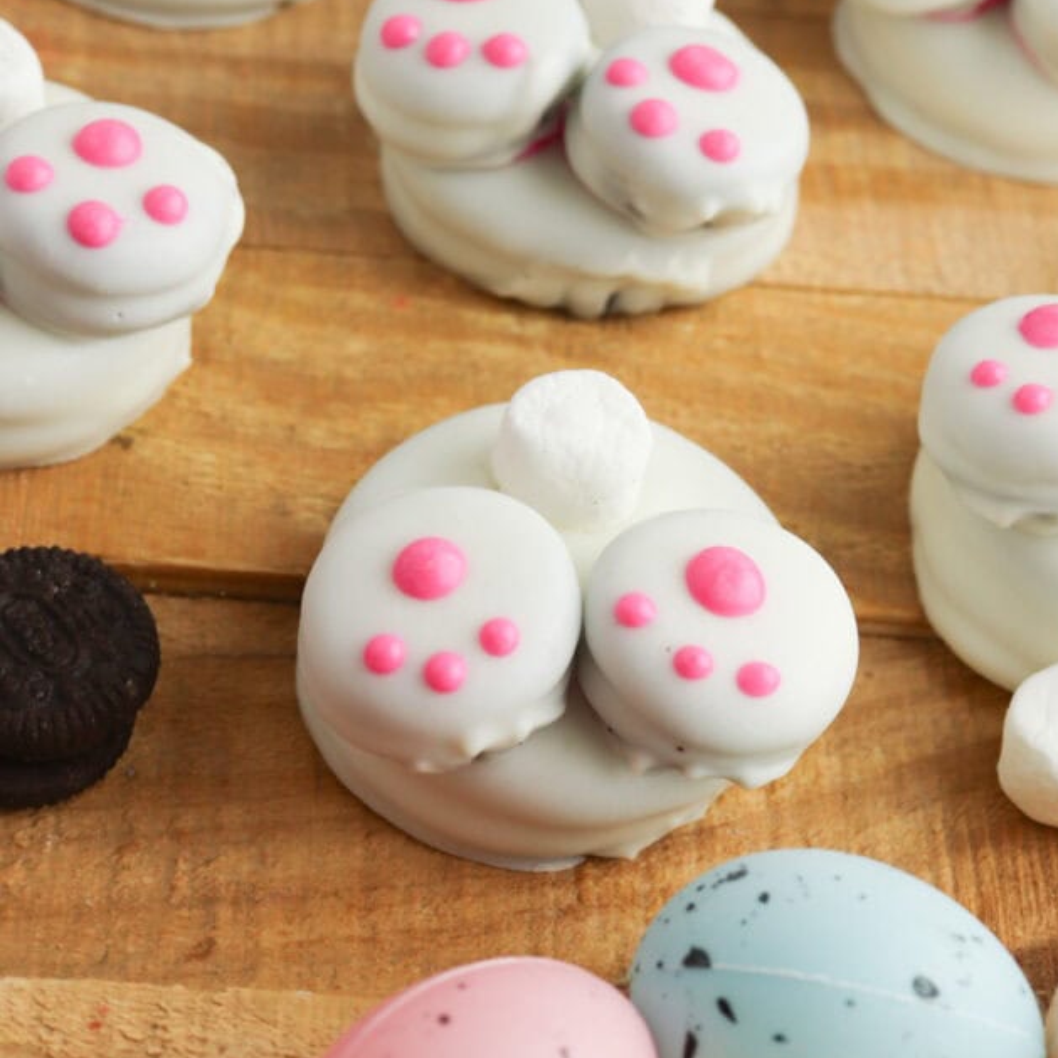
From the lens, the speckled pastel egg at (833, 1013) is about 39 centimetres away.
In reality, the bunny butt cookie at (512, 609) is 6 centimetres wide.
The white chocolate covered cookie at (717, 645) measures 3 centimetres across.
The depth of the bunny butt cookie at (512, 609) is 41 centimetres.
